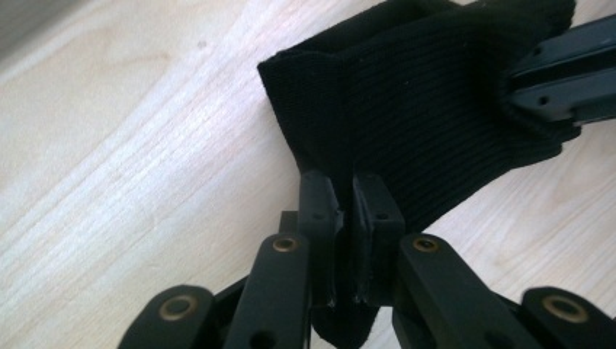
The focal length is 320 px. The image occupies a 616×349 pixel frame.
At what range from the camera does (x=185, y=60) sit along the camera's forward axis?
12.7 cm

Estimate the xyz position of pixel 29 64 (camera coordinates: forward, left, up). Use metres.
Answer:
(0.118, 0.105, 0.041)

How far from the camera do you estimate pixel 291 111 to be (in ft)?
0.32

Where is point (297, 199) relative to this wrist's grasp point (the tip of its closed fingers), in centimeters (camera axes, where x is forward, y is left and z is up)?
(2.3, 1.4, -0.3)

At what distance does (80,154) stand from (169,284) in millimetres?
62

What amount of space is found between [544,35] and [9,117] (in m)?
0.19

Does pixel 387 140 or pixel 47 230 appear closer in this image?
pixel 387 140

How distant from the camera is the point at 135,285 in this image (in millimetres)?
127

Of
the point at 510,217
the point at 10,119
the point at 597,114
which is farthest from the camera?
the point at 510,217

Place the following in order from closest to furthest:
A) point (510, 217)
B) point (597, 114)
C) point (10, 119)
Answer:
point (597, 114), point (10, 119), point (510, 217)

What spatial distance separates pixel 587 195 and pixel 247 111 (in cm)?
17.5

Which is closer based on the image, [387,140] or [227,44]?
[387,140]

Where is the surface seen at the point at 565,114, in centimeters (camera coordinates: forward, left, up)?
(9.5, -7.9, 1.9)

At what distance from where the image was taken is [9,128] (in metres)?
0.12

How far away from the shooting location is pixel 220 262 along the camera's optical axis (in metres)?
0.13

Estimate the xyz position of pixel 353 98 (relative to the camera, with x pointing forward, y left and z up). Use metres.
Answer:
(0.095, -0.014, 0.023)

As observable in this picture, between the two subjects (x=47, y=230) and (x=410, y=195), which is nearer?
(x=410, y=195)

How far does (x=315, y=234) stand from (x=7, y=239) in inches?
4.87

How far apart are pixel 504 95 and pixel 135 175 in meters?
0.14

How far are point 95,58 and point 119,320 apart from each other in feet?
0.34

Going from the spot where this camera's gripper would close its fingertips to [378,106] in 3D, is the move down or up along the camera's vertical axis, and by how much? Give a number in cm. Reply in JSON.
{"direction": "up", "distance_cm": 2.8}

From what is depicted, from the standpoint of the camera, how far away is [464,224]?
0.15 metres

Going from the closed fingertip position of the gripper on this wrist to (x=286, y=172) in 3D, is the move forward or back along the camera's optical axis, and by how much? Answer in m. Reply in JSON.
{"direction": "forward", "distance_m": 0.022}

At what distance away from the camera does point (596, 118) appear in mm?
102

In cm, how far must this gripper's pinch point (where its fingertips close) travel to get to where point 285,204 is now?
3.0

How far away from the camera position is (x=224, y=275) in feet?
0.44

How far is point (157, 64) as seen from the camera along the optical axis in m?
0.12
